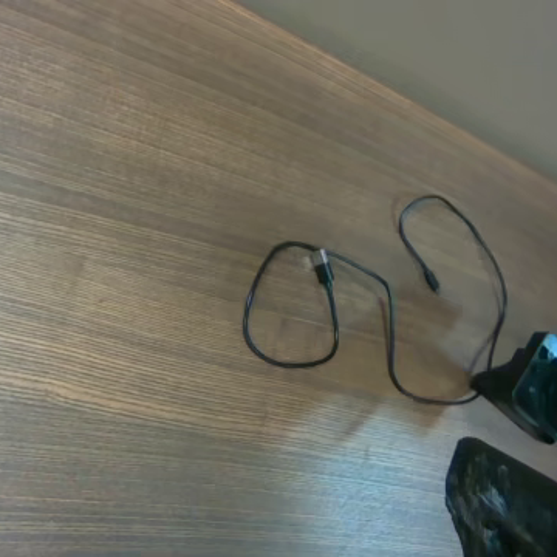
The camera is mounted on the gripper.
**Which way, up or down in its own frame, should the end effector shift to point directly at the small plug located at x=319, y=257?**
down

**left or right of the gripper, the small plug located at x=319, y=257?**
right

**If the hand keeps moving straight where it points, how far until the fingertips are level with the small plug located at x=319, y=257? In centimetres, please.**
roughly 33.6 centimetres

